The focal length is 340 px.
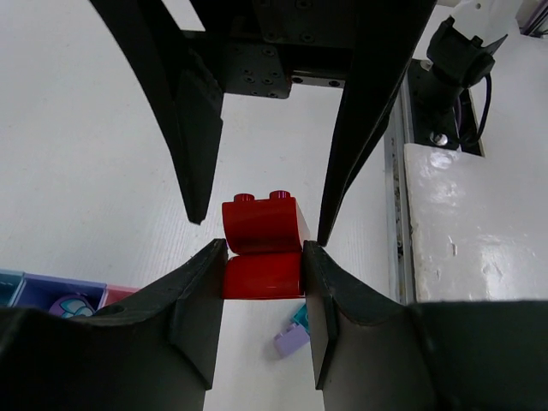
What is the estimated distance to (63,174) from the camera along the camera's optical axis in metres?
0.43

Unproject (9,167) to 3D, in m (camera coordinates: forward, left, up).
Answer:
(0.427, 0.344, 0.055)

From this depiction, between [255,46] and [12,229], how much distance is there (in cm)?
40.1

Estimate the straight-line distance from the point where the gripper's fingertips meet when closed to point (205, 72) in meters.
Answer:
0.09

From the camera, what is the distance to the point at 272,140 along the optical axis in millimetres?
497

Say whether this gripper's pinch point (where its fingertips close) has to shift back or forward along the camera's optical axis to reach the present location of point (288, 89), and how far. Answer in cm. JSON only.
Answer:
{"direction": "forward", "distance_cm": 2.4}

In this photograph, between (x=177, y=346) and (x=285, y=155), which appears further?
(x=285, y=155)

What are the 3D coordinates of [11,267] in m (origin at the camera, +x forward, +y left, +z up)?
(0.372, 0.298, -0.064)

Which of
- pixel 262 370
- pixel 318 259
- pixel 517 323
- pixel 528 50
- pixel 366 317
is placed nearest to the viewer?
pixel 517 323

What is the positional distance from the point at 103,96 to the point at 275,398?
0.47 meters

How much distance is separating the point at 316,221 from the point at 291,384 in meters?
0.20

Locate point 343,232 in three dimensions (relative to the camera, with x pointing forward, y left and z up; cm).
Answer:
(44.2, -8.9, -2.9)

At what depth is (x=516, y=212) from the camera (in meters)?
0.49

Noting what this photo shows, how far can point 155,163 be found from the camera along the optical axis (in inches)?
17.93

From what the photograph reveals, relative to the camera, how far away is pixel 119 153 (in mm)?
456

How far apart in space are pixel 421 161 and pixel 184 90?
447 millimetres

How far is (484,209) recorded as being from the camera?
0.48 meters

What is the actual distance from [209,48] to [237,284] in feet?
0.35

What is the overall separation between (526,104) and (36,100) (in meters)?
0.81

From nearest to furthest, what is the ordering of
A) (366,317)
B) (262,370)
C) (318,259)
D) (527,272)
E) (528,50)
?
(366,317)
(318,259)
(262,370)
(527,272)
(528,50)

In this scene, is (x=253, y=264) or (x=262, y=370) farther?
(x=262, y=370)

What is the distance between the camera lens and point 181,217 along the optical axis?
1.394 ft

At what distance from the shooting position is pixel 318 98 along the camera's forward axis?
0.55 meters

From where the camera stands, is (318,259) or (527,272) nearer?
(318,259)

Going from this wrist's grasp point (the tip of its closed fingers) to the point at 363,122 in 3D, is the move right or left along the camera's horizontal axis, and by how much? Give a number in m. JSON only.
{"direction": "right", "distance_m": 0.039}

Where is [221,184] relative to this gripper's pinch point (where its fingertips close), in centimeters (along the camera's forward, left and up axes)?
(30.4, 6.9, 5.1)

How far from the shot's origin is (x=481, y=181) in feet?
1.66
